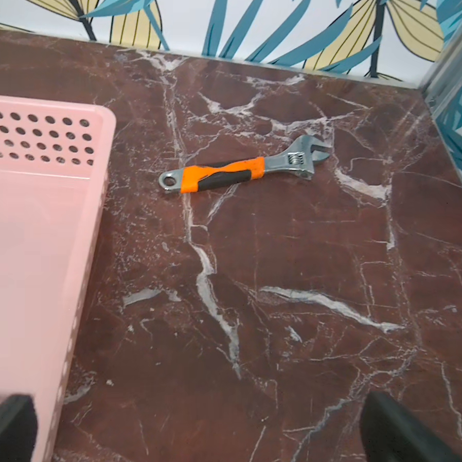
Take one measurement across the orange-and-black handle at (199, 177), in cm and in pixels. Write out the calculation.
Real span ≈ 11.5 cm
Endpoints: (160, 183), (265, 169)
Span in the image = √((265 - 160)² + (183 - 169)²) = 106 px
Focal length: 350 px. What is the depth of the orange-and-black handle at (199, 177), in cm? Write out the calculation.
Distance from the camera = focal length · real span / span in the image = 350 · 11.5 / 106 = 38.0 cm
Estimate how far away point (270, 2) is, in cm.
47.8
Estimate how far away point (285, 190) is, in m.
0.382
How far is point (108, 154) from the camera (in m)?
0.272
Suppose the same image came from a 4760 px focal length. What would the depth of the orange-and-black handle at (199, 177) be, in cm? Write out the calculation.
Distance from the camera = focal length · real span / span in the image = 4760 · 11.5 / 106 = 516.4 cm
